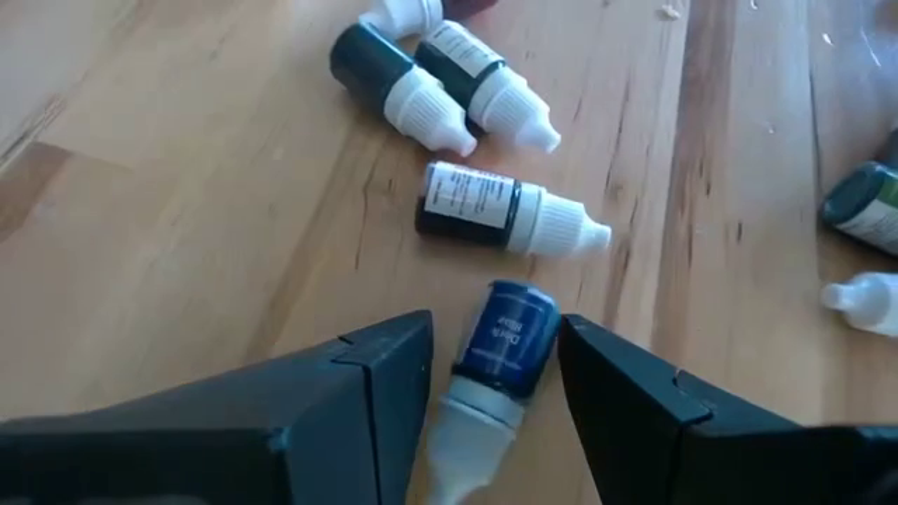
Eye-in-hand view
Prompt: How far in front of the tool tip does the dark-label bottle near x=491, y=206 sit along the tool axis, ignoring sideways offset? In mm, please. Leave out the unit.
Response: 7

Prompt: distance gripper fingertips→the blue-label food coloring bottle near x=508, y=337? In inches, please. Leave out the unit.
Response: 0.6

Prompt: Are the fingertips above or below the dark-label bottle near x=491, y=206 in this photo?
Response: Below.

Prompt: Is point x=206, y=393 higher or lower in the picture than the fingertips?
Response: Lower.

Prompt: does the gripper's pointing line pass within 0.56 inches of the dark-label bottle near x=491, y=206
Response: No.

